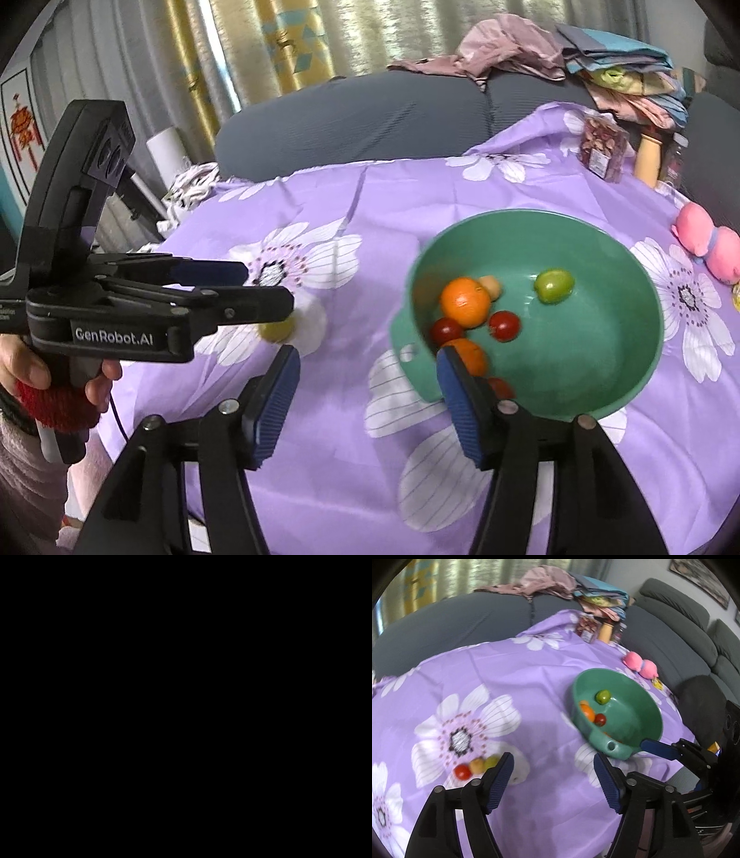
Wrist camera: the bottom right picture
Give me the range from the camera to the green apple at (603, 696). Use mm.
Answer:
319
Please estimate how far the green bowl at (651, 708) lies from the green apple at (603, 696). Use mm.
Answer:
121
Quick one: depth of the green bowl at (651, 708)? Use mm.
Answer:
271
